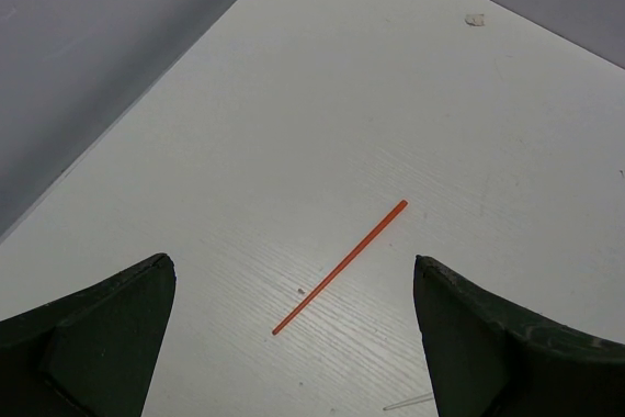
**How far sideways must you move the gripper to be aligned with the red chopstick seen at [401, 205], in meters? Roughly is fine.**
0.10 to the right

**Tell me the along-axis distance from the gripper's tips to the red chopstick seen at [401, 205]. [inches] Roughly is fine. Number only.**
8

